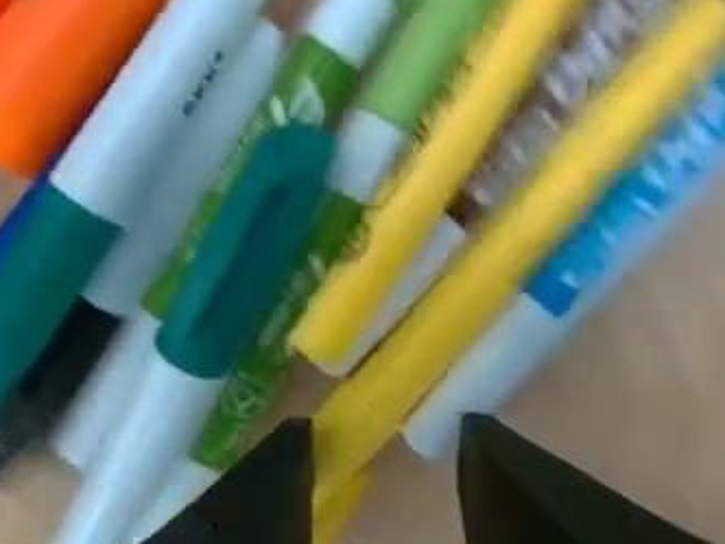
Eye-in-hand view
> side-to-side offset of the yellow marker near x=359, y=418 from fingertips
Left 0.3cm
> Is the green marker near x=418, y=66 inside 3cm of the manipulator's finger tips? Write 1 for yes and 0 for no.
0
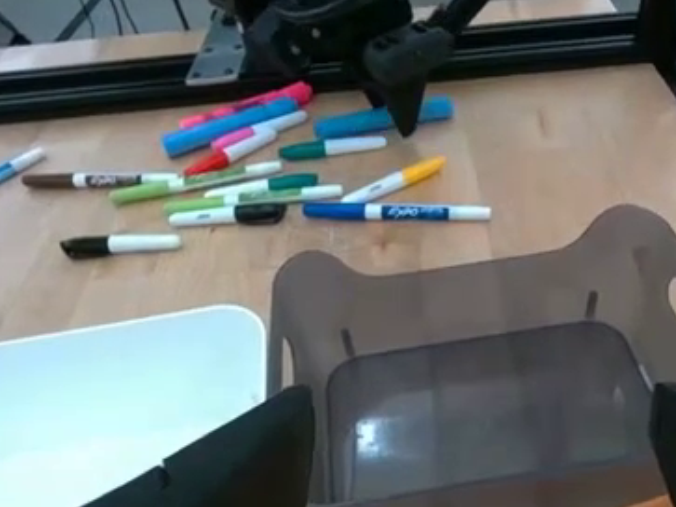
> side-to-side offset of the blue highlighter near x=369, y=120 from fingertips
Left 5.7cm
